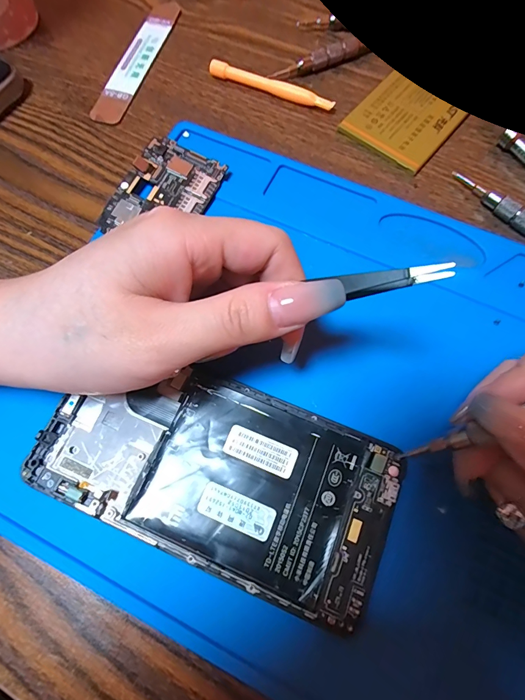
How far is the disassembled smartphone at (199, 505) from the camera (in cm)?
15.5
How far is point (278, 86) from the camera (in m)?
0.229
